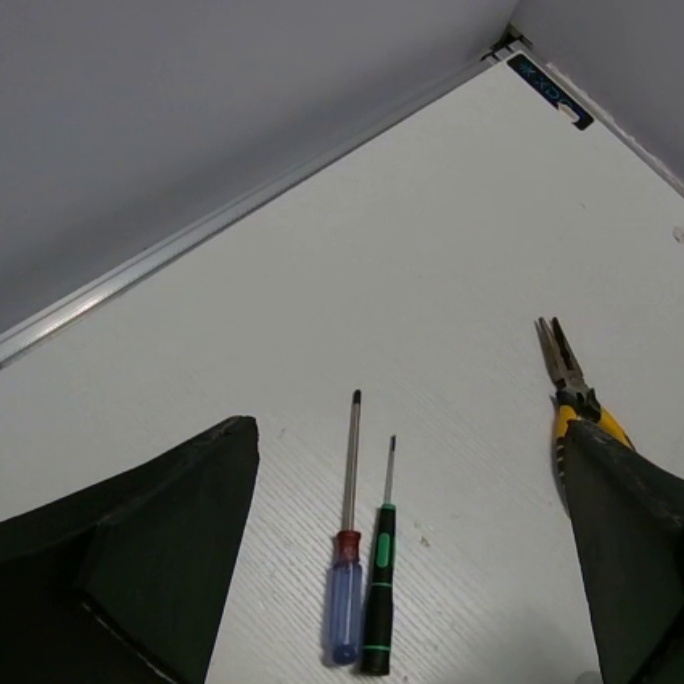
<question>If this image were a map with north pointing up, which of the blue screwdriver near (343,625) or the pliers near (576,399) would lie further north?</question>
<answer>The pliers.</answer>
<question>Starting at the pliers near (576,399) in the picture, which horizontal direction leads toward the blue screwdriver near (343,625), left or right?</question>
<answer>Left.</answer>
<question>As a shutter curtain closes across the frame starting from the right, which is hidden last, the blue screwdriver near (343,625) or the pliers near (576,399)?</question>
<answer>The blue screwdriver.</answer>
